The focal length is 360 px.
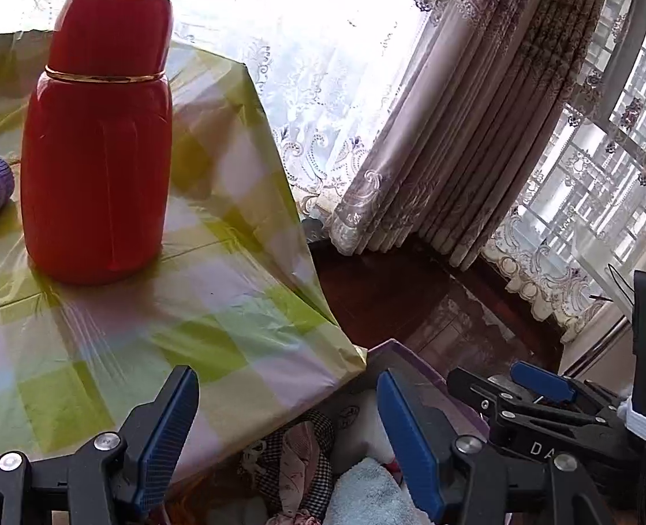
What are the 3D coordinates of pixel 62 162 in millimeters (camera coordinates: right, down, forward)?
(-167, -68, 180)

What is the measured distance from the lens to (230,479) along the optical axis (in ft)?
0.91

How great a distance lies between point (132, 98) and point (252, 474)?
33.0 centimetres

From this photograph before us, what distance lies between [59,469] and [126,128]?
0.642ft

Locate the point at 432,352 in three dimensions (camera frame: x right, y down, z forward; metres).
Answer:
(0.467, 0.371, 1.416)

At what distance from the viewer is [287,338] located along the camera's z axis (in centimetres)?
29.3

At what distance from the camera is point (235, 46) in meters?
0.69

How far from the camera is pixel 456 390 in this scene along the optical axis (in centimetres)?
19.6

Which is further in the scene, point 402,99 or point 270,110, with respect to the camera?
point 402,99

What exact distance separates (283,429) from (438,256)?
5.598 feet

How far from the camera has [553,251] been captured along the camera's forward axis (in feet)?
5.29

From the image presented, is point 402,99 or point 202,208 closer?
point 202,208

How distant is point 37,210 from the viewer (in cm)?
19.5

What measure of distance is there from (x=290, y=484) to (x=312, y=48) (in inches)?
37.55

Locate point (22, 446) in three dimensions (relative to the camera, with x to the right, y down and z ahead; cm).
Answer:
(-18.0, 11.1, 13.5)

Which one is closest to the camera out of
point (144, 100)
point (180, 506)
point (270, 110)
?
point (144, 100)

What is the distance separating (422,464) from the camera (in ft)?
0.24

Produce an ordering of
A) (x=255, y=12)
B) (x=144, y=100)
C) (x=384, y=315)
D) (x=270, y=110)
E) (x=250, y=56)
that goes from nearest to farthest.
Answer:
(x=144, y=100)
(x=255, y=12)
(x=250, y=56)
(x=270, y=110)
(x=384, y=315)

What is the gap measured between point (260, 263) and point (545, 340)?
1.94 m

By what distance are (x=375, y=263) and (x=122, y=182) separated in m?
1.57

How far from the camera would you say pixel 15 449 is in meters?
0.13

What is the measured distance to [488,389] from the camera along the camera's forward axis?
0.575 ft

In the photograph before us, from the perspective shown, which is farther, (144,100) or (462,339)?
(462,339)
